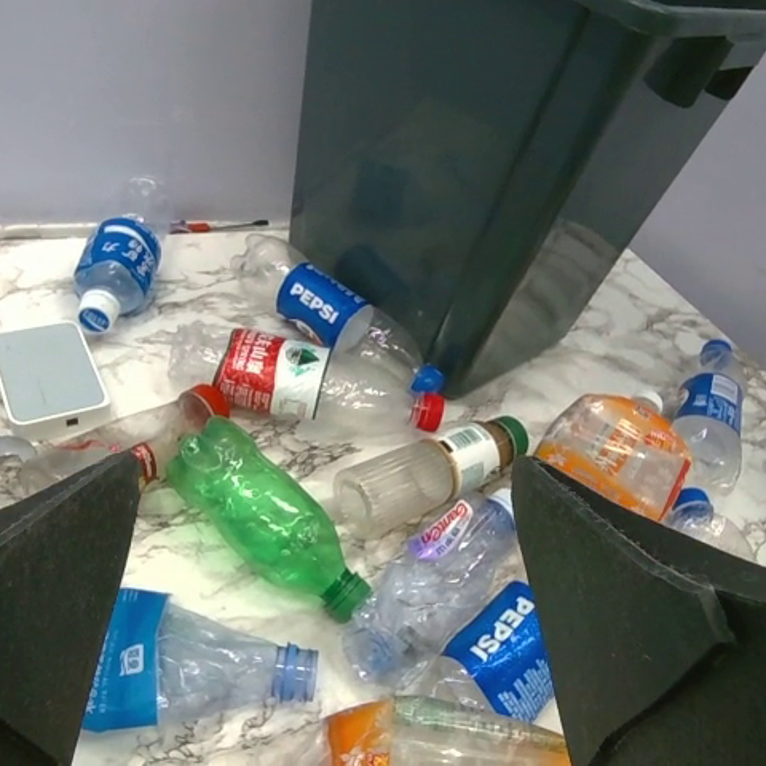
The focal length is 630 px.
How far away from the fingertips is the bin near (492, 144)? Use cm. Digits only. 34.7
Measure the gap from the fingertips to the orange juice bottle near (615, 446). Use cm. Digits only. 41.7
